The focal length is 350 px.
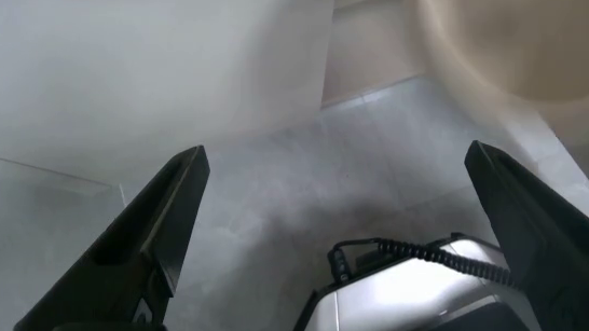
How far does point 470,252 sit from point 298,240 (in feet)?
1.049

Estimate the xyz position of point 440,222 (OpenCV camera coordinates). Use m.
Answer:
(0.289, 0.113, 0.682)

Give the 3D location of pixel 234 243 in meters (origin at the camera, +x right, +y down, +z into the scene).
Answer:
(-0.113, 0.148, 0.675)

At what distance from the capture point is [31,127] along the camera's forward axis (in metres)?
0.336

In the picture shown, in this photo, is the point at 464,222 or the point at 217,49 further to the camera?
the point at 464,222

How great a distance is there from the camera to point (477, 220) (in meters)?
0.681

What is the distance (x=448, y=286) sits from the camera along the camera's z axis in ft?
1.513

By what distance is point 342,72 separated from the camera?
0.609 meters

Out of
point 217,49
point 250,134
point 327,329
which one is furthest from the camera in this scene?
point 250,134

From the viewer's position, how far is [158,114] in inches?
15.96

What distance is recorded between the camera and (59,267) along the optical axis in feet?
1.541

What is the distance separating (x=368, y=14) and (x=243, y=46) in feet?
1.219

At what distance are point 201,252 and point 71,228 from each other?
0.224 metres

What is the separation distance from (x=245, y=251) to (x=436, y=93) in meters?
0.505

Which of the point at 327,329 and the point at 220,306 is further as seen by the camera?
the point at 220,306

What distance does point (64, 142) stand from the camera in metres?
0.388

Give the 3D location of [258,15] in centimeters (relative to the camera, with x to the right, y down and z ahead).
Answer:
(-3.0, -12.7, 30.1)

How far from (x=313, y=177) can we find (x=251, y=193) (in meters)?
0.124

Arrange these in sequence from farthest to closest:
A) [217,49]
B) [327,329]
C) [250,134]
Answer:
1. [250,134]
2. [327,329]
3. [217,49]

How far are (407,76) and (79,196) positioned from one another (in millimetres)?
568

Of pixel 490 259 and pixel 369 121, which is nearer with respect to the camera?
pixel 490 259

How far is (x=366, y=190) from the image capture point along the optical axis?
692mm

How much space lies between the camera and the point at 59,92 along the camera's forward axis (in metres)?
0.300
